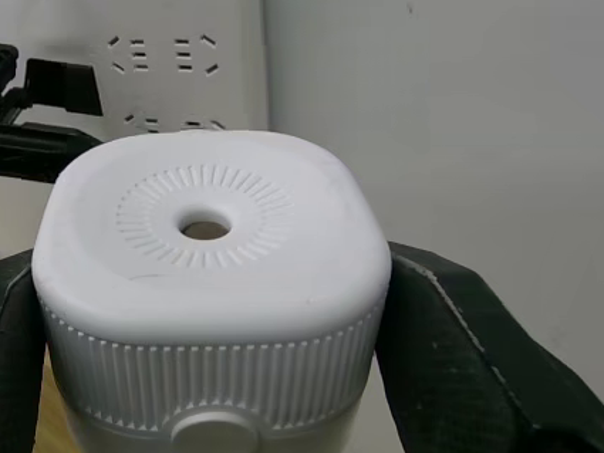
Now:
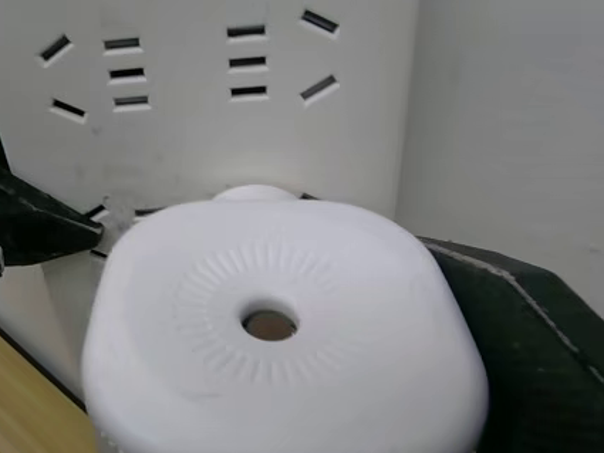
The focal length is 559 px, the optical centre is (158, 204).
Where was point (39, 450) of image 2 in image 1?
hidden
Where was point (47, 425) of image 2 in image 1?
hidden
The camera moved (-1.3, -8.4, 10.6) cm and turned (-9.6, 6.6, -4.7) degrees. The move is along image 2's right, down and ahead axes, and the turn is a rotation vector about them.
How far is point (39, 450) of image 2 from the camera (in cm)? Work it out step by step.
Match in image 1: hidden, so can't triangulate
Depth ≈ 35.4 cm
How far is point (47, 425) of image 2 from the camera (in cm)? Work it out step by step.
Match in image 1: hidden, so can't triangulate
Depth ≈ 36.7 cm
